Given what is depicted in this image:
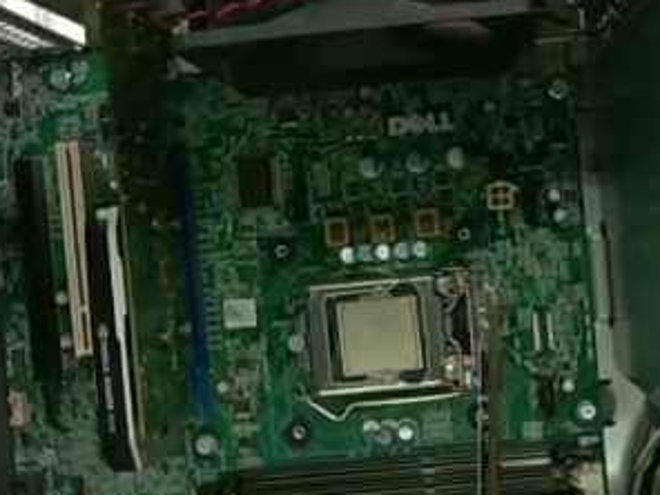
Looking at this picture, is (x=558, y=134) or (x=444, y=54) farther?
(x=558, y=134)

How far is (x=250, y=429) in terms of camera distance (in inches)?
14.53

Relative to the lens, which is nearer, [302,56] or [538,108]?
[302,56]

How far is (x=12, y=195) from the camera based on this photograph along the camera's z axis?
0.379 meters

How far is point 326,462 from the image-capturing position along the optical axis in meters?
0.365

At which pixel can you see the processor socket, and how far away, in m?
[373,337], 0.357 m

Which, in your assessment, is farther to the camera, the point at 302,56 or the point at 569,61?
the point at 569,61

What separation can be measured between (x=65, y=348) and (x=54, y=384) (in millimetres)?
15

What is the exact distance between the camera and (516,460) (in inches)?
13.99

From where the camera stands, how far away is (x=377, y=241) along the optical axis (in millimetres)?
353

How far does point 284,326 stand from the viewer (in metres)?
0.366

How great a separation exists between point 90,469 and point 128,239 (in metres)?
0.125

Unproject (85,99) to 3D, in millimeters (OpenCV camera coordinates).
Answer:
(-99, -61, 375)

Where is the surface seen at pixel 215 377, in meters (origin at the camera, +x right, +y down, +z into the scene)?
(-0.046, 0.053, 0.370)

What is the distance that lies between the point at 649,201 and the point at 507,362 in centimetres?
10.7

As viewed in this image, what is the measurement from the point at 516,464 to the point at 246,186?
15.8 centimetres

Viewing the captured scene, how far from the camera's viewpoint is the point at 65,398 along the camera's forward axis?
0.377m

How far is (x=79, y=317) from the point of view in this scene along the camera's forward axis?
357 mm
